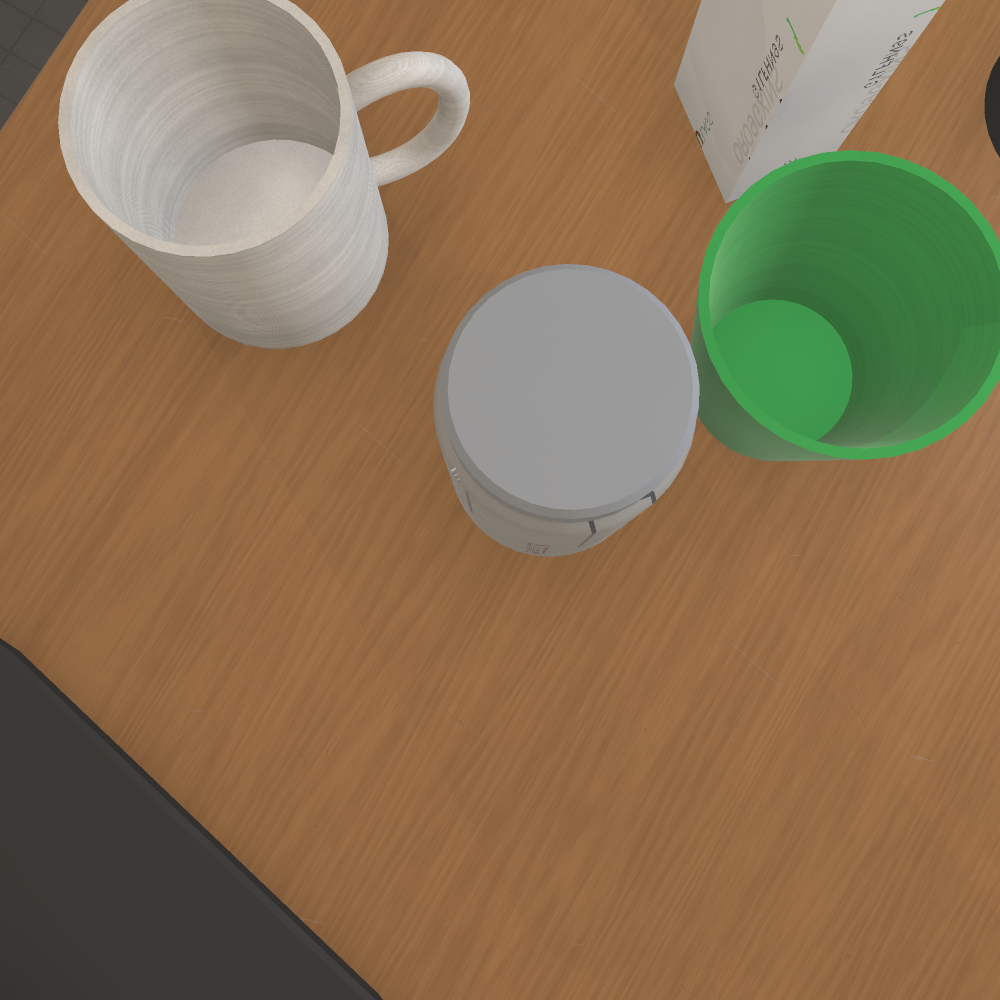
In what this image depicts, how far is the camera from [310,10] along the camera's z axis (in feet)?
1.270

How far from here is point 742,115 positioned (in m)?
0.334

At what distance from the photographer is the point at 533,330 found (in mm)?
254

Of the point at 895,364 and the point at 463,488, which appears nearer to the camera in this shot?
the point at 463,488

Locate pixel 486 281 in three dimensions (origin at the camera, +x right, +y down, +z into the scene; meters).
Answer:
(-0.005, -0.079, 0.375)

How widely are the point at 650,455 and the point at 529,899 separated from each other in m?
0.179

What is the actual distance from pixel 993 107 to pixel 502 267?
187 mm

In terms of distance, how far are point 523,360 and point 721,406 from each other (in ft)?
0.269

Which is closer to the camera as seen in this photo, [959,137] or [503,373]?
[503,373]

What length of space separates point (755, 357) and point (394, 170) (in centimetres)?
14.2

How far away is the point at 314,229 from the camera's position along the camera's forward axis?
0.290 metres

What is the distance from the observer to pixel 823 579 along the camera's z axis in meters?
0.363

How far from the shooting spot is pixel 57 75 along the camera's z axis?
1.260ft

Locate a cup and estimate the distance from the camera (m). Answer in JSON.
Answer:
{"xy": [846, 312], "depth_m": 0.358}

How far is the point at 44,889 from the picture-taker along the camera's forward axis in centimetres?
34.1

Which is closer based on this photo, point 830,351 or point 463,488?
point 463,488

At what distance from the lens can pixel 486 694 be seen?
358 millimetres

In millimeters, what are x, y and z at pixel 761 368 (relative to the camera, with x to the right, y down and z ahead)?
(93, -47, 367)
